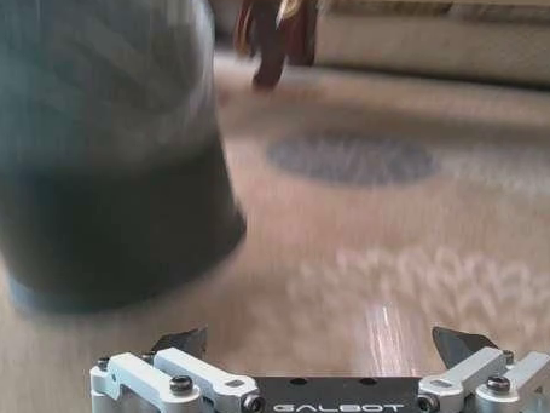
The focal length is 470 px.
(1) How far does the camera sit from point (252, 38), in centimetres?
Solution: Approximately 230.0 cm.
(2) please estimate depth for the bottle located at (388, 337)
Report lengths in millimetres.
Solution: Approximately 464 mm.
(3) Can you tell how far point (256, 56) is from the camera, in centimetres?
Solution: Approximately 238.1 cm.
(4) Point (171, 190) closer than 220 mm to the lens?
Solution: Nope.
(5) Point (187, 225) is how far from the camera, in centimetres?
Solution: Approximately 37.9 cm.
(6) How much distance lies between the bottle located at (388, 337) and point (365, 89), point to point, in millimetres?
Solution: Approximately 1407 mm.
